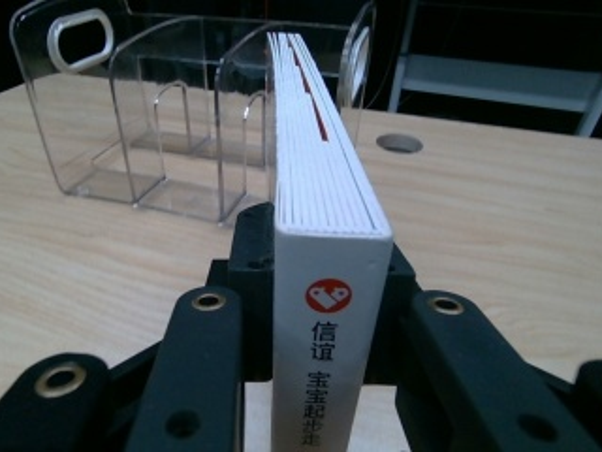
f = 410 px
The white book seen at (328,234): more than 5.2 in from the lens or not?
No
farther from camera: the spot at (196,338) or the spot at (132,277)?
The spot at (132,277)
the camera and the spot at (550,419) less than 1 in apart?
No
